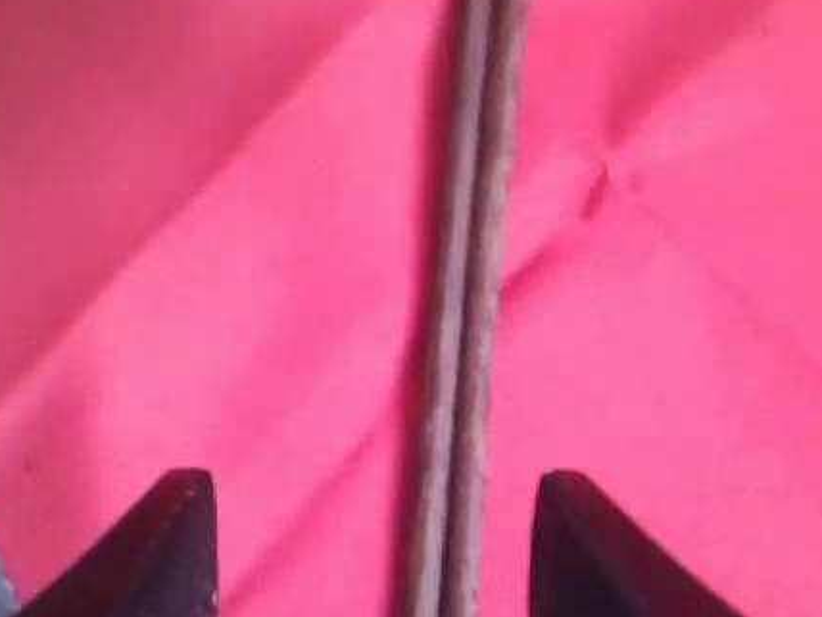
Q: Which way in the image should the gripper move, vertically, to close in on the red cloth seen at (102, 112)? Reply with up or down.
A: Up.
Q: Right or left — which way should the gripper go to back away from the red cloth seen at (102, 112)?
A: Right.
